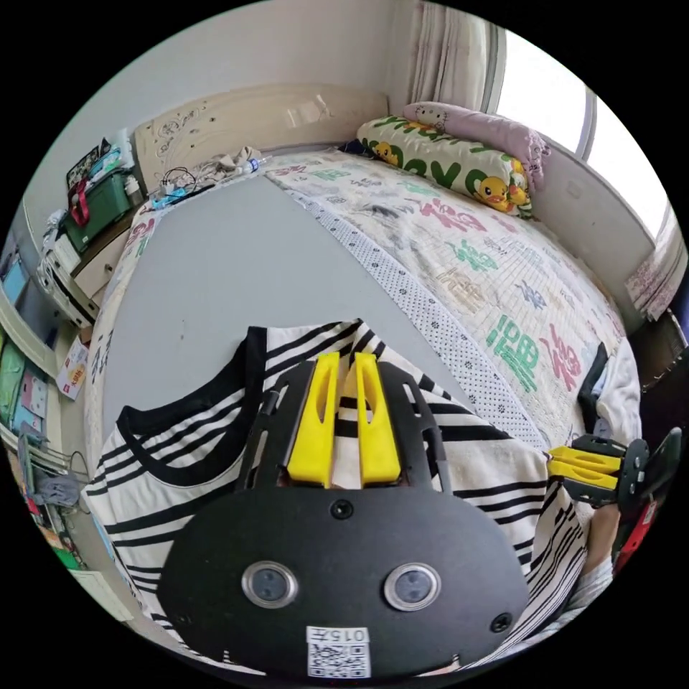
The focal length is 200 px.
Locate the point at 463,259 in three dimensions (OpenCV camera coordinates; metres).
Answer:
(0.336, -0.265, 0.488)

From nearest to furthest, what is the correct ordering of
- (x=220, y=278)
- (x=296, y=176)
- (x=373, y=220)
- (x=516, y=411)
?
(x=516, y=411) → (x=220, y=278) → (x=373, y=220) → (x=296, y=176)

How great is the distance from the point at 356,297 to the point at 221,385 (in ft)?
0.921

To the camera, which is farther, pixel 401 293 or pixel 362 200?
pixel 362 200

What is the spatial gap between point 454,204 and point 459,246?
0.520 metres

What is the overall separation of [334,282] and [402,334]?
17.2 cm

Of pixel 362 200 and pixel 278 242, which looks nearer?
pixel 278 242

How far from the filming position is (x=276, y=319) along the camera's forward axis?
339 millimetres

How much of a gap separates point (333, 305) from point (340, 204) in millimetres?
523

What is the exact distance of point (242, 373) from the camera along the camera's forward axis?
0.284m

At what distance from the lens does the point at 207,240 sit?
48.5cm

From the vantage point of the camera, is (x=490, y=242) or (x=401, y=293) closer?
(x=401, y=293)

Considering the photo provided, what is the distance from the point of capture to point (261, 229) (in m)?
0.505

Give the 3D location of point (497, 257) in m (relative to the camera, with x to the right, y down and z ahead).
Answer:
(0.517, -0.324, 0.532)

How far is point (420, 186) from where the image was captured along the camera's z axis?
2.826 ft

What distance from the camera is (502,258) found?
1.760 ft

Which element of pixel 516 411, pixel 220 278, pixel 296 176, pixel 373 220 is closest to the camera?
pixel 516 411

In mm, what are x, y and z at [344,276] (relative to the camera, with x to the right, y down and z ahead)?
(-6, -156, 403)

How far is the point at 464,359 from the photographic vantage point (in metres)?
0.323

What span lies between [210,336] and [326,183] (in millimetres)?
919

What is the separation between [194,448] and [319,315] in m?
0.295

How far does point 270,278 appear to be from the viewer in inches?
15.49

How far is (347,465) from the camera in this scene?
0.734ft
